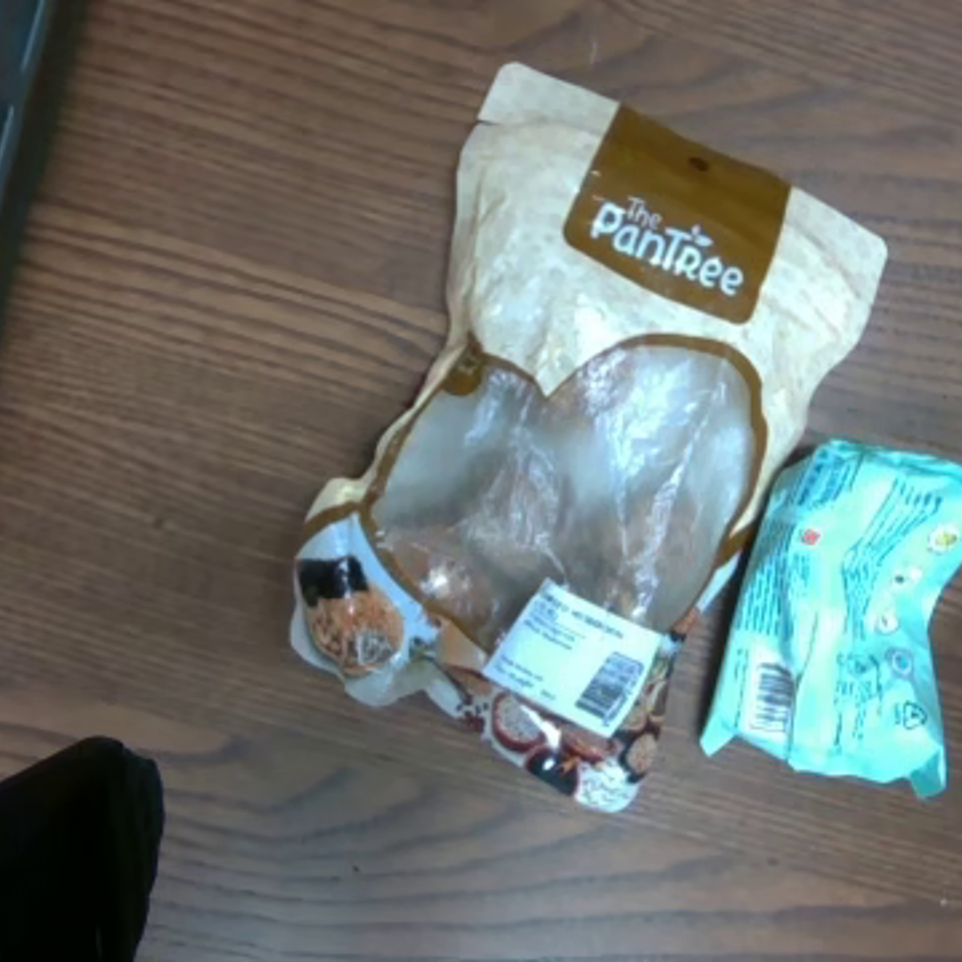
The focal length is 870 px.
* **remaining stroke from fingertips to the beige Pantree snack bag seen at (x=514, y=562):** 166 millimetres
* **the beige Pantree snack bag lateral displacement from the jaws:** 14 millimetres to the left
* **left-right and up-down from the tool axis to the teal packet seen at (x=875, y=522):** 104 millimetres to the right / 65 millimetres down
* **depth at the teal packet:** 286 millimetres
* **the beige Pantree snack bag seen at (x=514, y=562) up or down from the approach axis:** down
